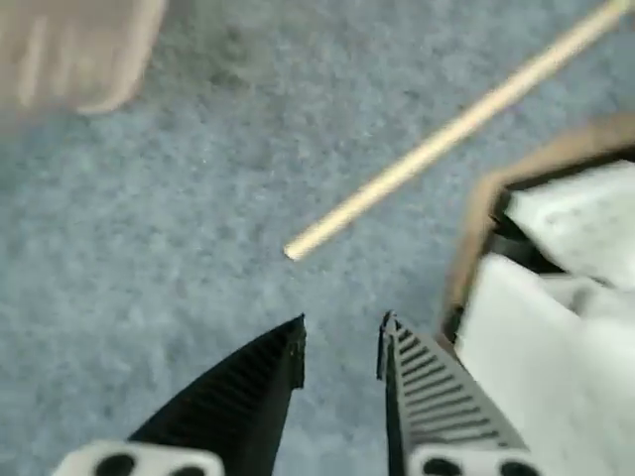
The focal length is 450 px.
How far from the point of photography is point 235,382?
0.098m

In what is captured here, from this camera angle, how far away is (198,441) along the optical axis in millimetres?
80

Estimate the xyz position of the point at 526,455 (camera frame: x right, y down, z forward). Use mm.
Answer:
(35, 36, 72)

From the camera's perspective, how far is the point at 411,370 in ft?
0.318

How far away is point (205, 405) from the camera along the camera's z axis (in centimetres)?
9.0

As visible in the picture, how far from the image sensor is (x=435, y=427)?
0.262ft

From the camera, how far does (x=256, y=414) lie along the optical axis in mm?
89

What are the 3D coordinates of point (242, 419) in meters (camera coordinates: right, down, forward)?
(-0.013, 0.036, 0.087)

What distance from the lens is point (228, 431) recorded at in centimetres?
8.3

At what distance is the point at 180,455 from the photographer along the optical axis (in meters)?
0.071

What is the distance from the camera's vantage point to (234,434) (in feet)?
0.271
